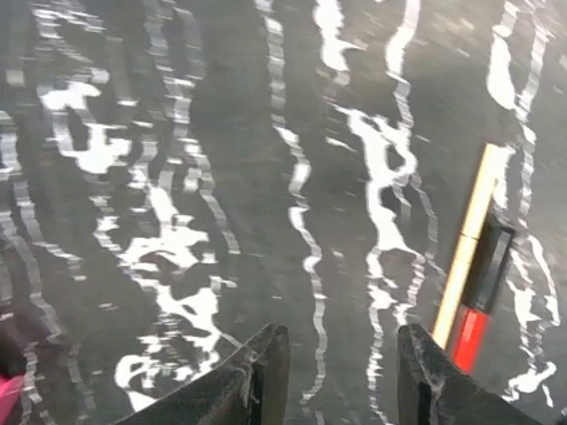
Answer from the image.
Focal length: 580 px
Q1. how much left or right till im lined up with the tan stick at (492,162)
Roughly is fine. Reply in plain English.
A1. The lateral shift required before the jaws line up with the tan stick at (492,162) is 61 mm right.

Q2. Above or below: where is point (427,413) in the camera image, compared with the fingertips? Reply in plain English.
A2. In the camera image, point (427,413) is below the fingertips.

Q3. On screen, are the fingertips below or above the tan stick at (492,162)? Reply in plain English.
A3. In the 2D image, the fingertips are below the tan stick at (492,162).

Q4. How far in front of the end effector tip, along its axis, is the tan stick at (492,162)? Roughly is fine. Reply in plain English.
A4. The gripper's remaining advance to be level with the tan stick at (492,162) is 109 mm.

